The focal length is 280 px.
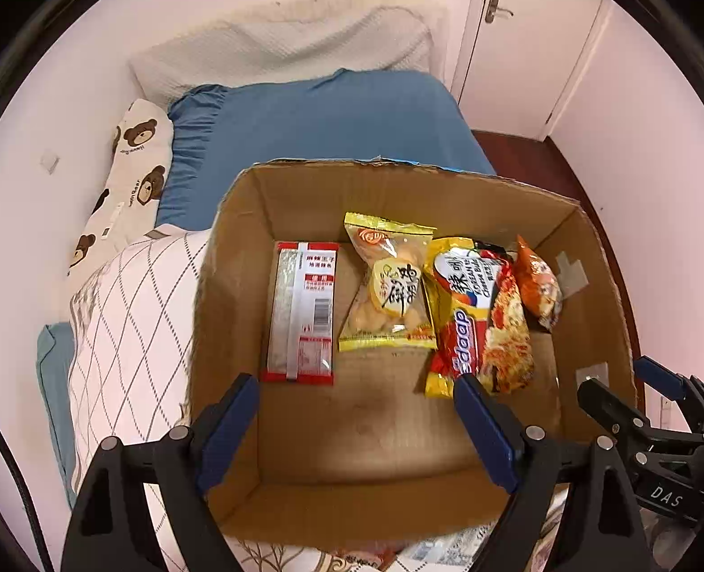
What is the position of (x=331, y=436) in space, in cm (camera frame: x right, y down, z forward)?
(-1.8, 12.9, 21.2)

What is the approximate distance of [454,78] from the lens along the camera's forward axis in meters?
1.159

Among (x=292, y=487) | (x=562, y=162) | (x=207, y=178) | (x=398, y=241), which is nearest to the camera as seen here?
(x=292, y=487)

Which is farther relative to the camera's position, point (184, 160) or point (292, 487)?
point (184, 160)

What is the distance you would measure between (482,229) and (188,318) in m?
0.325

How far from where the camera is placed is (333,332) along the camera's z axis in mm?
246

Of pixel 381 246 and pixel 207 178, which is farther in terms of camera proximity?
pixel 207 178

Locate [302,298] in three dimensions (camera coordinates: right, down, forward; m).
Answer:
(-0.045, 0.011, 0.253)

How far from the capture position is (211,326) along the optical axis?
159 mm

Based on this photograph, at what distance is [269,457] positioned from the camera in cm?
19.9

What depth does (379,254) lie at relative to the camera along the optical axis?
0.788ft

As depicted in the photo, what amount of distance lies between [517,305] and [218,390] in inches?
10.27

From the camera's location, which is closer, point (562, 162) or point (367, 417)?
point (367, 417)

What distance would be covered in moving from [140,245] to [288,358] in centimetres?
29.7

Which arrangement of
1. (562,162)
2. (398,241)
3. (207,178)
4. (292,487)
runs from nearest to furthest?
(292,487)
(398,241)
(207,178)
(562,162)

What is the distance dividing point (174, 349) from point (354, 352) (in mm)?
192

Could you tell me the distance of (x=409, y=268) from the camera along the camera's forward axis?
9.44 inches

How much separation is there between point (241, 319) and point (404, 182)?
170 mm

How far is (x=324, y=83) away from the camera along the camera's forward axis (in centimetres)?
99.0

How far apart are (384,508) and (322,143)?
95.6 cm

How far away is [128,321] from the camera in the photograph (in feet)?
0.849

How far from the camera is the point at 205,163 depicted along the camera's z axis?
0.847m

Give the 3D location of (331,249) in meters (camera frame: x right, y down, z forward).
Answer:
(-0.021, -0.037, 0.277)
